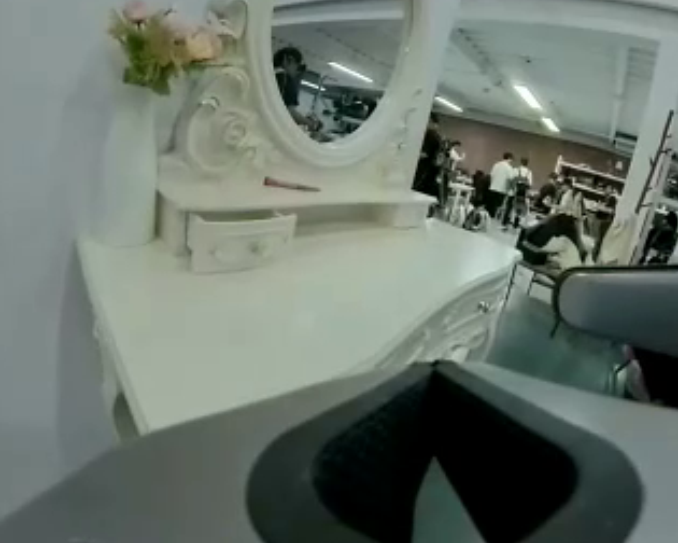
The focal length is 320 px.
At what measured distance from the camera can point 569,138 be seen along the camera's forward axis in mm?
3581

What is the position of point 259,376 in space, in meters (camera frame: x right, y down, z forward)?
(-0.078, 0.101, 0.324)

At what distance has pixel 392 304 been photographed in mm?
500

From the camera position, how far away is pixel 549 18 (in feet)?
6.108

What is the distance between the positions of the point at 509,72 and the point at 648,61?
1.775 meters

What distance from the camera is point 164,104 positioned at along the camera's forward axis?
19.51 inches

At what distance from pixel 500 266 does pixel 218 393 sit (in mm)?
705

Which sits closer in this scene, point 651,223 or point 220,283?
point 220,283

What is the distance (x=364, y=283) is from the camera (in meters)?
0.551

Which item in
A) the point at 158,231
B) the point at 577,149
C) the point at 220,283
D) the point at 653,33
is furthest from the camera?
the point at 577,149

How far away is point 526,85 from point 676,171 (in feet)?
7.653

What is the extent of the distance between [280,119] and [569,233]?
2.368 meters

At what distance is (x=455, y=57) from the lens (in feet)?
10.697

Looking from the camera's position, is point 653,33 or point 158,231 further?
point 653,33

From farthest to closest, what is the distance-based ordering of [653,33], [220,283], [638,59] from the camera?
[638,59], [653,33], [220,283]

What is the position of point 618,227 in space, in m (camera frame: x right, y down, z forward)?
(1.976, -0.247, 1.748)

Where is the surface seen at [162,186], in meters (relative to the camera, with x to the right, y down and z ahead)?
(-0.290, -0.126, 0.509)

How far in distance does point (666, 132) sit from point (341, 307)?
8.449 ft

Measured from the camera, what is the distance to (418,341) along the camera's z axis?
54.5 cm

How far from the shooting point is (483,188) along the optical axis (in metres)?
4.069

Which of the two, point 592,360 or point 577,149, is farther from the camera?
point 577,149

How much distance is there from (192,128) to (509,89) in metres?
4.398

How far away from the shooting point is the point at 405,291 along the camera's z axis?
21.51 inches
